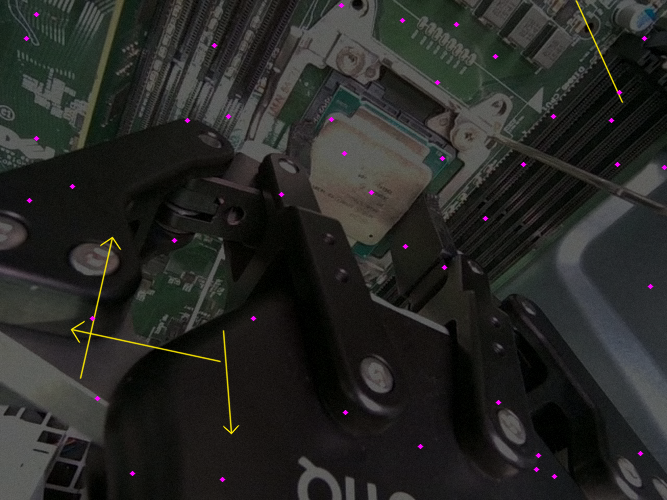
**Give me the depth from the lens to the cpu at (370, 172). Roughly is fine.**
Around 6 in.

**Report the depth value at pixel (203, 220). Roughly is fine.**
Around 4 in.

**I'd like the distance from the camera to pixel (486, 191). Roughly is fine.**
Around 6 in.

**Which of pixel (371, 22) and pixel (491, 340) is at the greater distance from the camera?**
Pixel (371, 22).

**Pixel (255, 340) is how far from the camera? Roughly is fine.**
Around 3 in.

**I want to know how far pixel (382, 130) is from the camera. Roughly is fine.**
Around 5 in.

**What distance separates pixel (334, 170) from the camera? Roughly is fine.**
Around 6 in.

